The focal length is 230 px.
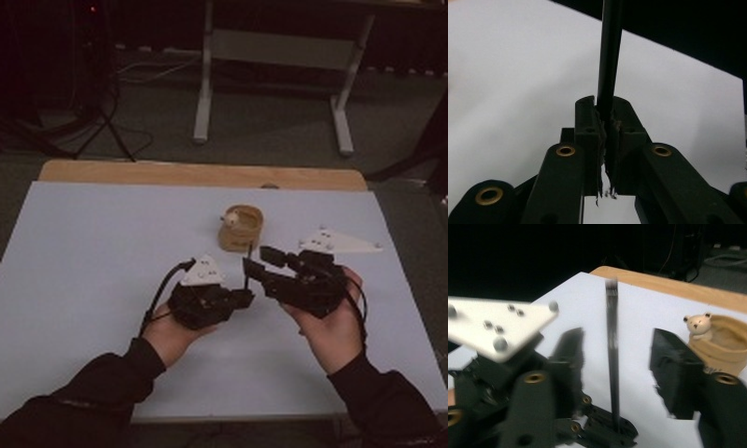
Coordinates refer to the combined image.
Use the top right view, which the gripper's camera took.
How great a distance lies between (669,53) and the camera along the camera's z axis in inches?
16.25

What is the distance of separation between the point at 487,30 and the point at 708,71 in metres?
0.371

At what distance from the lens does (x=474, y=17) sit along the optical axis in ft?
1.153

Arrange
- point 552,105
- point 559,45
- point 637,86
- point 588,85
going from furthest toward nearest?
point 559,45, point 637,86, point 588,85, point 552,105

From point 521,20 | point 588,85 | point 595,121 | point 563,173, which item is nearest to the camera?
point 563,173

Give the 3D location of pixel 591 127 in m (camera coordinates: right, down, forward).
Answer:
(-0.002, 0.006, 0.082)

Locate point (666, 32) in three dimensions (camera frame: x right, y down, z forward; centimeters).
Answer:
(23.7, -27.5, 80.2)

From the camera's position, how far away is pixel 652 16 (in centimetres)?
77.9

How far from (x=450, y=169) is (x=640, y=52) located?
0.324 metres

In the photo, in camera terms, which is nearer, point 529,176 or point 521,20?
point 529,176

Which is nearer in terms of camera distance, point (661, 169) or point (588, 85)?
point (661, 169)

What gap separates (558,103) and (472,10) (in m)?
0.254

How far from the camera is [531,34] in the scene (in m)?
0.353

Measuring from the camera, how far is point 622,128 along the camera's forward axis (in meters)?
0.082

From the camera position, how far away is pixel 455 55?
0.277m

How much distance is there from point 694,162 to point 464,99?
0.257 m

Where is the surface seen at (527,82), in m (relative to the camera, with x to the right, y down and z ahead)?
(-0.087, -0.036, 0.273)

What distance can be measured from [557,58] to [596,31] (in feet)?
0.406

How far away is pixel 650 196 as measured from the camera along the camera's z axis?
73 millimetres

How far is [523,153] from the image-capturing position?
20.6 centimetres

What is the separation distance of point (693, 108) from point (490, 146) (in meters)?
0.258

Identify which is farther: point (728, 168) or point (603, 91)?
point (728, 168)

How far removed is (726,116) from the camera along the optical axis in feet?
1.063
